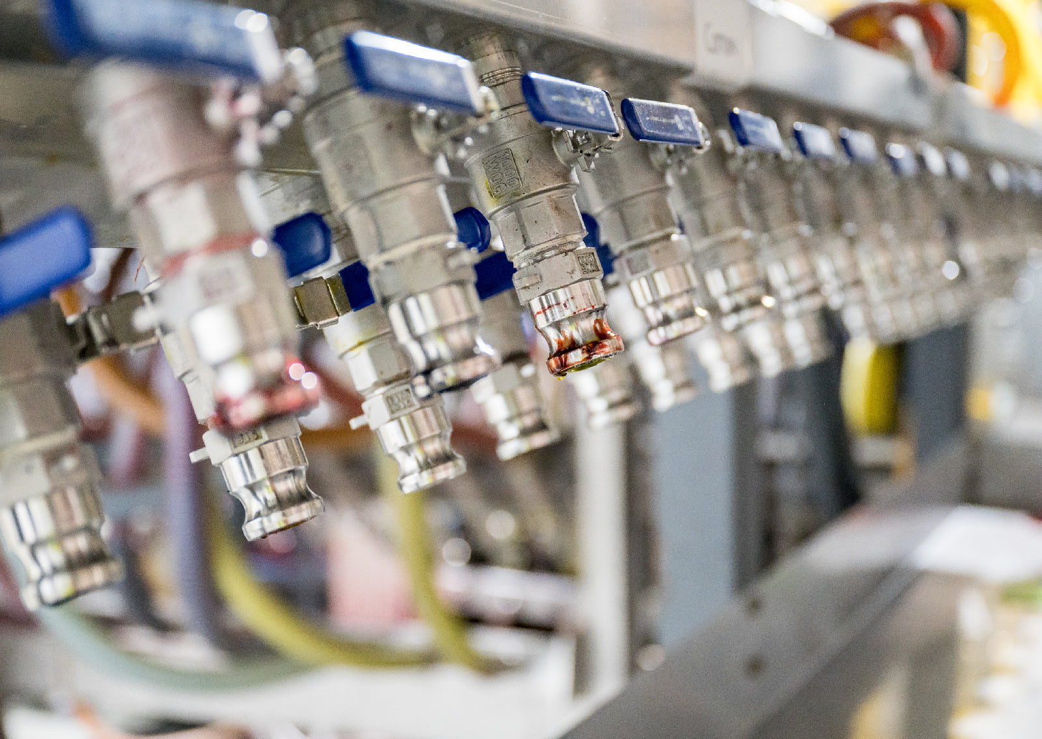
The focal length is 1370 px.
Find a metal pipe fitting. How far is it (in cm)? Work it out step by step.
Pixel: (201, 242)
Opposite edges: (120, 64), (276, 417)
Apparent size = sqrt((276 - 120)**2 + (417 - 64)**2) = 386 px
Actual size ~ 15.7 cm
Distance from the camera = focal length * actual size / apparent size = 1370 * 15.7 / 386 = 55.7 cm
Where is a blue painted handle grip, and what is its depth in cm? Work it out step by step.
Pixel: (413, 73)
Opposite edges: (344, 49), (480, 96)
Apparent size = sqrt((480 - 344)**2 + (96 - 49)**2) = 144 px
Actual size ~ 6.2 cm
Distance from the camera = focal length * actual size / apparent size = 1370 * 6.2 / 144 = 59.0 cm
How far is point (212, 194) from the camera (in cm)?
55.2
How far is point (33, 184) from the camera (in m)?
0.704
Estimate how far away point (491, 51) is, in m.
0.710
